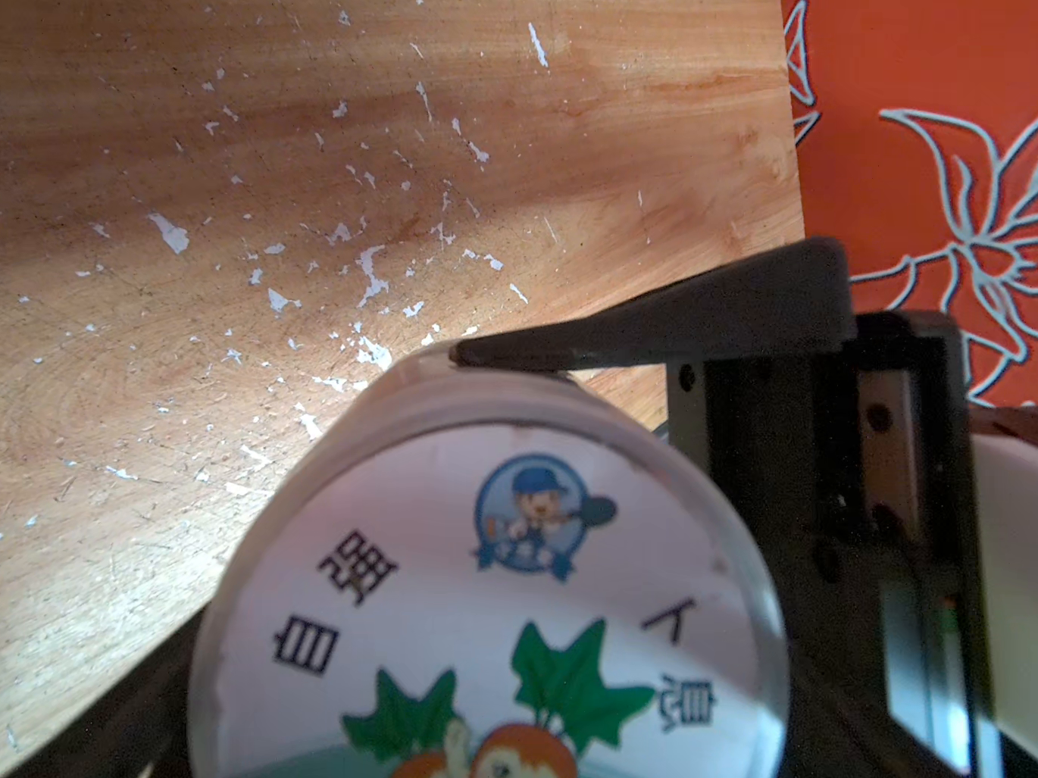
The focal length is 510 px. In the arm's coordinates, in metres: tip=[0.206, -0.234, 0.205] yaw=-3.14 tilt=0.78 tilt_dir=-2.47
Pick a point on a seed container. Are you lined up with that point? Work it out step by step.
Seed container: pixel (492, 597)
Going straight down, the gripper lands at: (241, 435)
Error right in the picture ≈ -0.017 m, ignoring height (the point only appears right of the landing spot because of the viewpoint)
Error up in the picture ≈ 0.019 m, ignoring height (the point only appears below the landing spot because of the viewpoint)
Picture right, in the arm's axes = (cos(yaw), sin(yaw)) = (cos(-3.14), sin(-3.14)) = (-1.000, -0.002)
Picture up, in the arm's axes = (-sin(yaw), cos(yaw)) = (0.002, -1.000)
Move = error right * picture right + error up * picture up = -0.017 * (-1.000, -0.002) + 0.019 * (0.002, -1.000) = (0.017, -0.019) m
Goal = tip + move = (0.206, -0.234) + (0.017, -0.019) = (0.223, -0.253) m
Length of the move = sqrt(0.017^2 + (-0.019)^2) = 0.025 m
Lined up (within 0.02 m)? 0.025 >= 0.02, so no
